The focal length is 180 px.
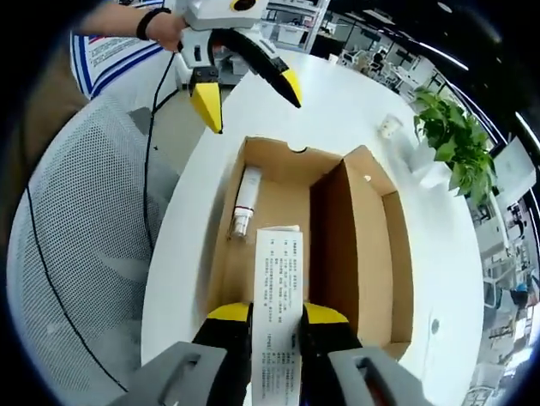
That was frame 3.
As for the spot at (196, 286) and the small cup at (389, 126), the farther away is the small cup at (389, 126).
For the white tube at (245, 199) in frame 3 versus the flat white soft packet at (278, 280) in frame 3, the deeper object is the white tube.
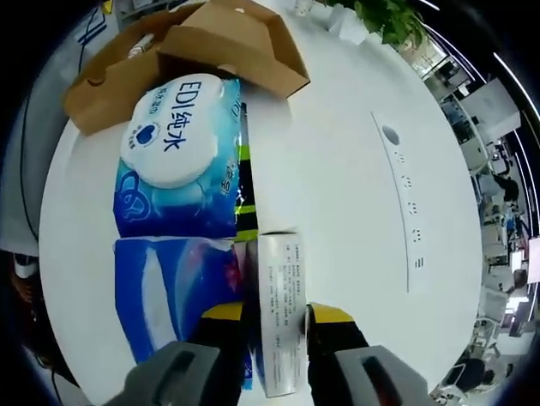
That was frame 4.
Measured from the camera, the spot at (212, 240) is 10.6 cm away.
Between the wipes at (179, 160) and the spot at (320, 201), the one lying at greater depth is the spot at (320, 201).
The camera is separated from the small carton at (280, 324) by 7.8 cm.
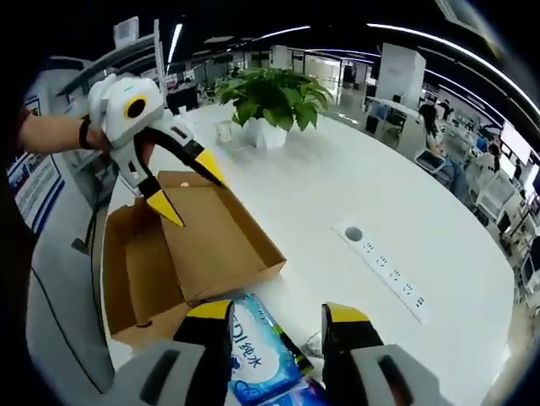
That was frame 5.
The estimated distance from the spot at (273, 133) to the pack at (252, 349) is 61.0 cm.
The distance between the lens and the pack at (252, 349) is 15.6 cm.
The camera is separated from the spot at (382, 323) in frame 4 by 15.8 cm.
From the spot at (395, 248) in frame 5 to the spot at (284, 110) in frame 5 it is 48.2 cm.
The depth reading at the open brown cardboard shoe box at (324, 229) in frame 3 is 27.0 cm.
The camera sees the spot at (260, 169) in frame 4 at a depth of 17.7 cm.
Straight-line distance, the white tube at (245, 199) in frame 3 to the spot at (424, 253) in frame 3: 43.3 cm.
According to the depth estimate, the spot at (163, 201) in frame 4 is 9.6 cm from the camera.
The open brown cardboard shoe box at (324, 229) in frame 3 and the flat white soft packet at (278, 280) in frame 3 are 19.7 cm apart.
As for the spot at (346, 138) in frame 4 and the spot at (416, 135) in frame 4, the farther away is the spot at (416, 135) in frame 4.
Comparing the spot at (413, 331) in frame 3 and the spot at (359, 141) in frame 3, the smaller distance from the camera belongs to the spot at (413, 331) in frame 3.
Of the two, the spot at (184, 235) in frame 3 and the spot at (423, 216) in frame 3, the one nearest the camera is the spot at (184, 235) in frame 3.
